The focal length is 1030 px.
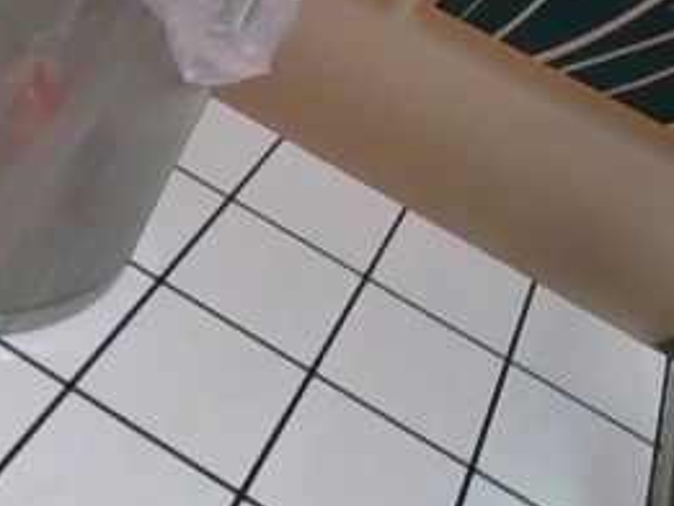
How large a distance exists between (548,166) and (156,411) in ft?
1.219

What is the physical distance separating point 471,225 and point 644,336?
0.151m

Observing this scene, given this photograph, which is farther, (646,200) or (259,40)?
(646,200)

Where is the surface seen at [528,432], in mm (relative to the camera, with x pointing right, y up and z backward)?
(108, -103, -616)

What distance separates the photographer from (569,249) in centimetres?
78.8

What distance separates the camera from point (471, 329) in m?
0.663

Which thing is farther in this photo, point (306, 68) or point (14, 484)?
point (306, 68)

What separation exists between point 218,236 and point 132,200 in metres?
0.139

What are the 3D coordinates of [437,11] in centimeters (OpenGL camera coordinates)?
(6.8, 16.8, -72.4)

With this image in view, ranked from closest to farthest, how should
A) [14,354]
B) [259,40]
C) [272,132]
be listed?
1. [259,40]
2. [14,354]
3. [272,132]

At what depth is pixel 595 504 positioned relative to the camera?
0.595 meters

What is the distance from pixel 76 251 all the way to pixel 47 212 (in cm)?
3.8

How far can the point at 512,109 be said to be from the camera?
0.744 metres

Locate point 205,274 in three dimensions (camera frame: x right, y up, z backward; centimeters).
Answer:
(-7.8, -1.3, -60.0)

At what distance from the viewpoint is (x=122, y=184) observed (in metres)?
0.471

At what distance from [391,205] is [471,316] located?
0.103 m

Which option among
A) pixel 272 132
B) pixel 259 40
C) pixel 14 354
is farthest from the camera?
pixel 272 132

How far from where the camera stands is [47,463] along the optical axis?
465 millimetres

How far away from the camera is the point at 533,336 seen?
2.245 ft

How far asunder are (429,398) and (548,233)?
9.15 inches

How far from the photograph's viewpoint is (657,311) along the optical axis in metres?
0.793

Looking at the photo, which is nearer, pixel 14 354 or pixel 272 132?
pixel 14 354

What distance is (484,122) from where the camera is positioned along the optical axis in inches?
29.79
